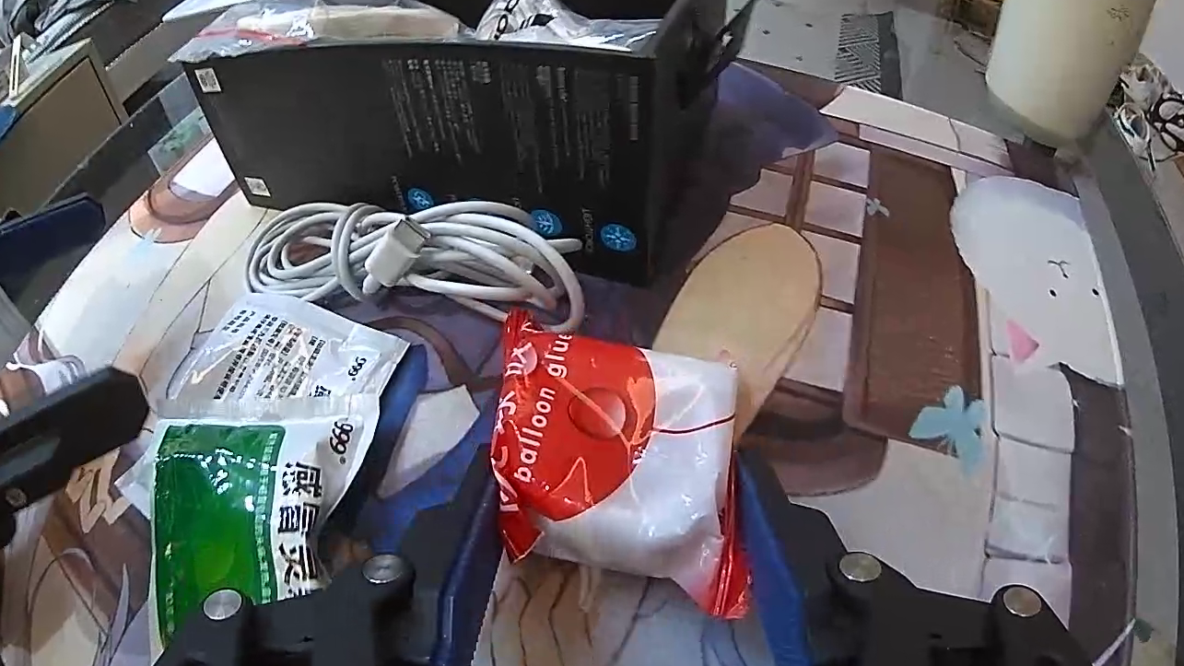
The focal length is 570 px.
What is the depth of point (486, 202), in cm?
14.1
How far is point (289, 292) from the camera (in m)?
0.155
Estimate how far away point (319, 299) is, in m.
0.155
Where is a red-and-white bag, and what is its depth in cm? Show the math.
Location: (611, 442)
Edge pixels: (494, 430), (733, 493)
Span in pixels = sqrt((733 - 494)^2 + (493 - 430)^2) = 247 px
Physical span: about 4.9 cm
Depth = focal length * physical span / span in pixels = 570 * 4.9 / 247 = 11.3 cm
